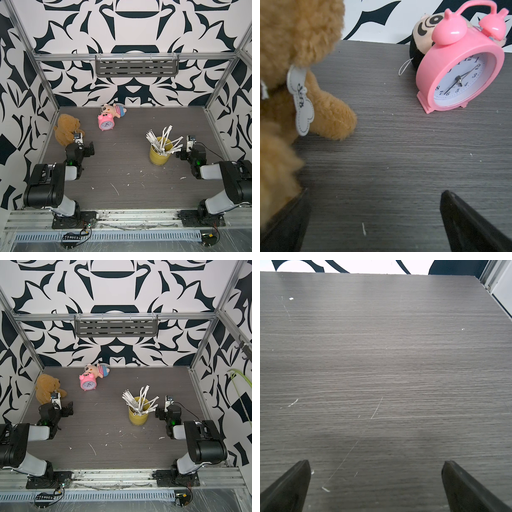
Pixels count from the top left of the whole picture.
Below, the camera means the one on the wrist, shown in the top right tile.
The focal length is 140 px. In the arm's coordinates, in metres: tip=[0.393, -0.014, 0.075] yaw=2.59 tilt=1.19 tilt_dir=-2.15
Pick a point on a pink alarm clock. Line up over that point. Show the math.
Pink alarm clock: at (457, 76)
Where the gripper would land: (369, 217)
Offset right in the picture ≈ 0.112 m
Offset up in the picture ≈ 0.138 m
Picture right, in the arm's axes = (cos(yaw), sin(yaw)) = (cos(2.59), sin(2.59)) = (-0.852, 0.524)
Picture up, in the arm's axes = (-sin(yaw), cos(yaw)) = (-0.524, -0.852)
Move = offset right * picture right + offset up * picture up = 0.112 * (-0.852, 0.524) + 0.138 * (-0.524, -0.852) = (-0.168, -0.059) m
Target = tip + move = (0.393, -0.014) + (-0.168, -0.059) = (0.225, -0.073) m
Length of the move = sqrt((-0.168)^2 + (-0.059)^2) = 0.178 m
Already lined up (within 0.02 m)? 0.178 >= 0.02, so no
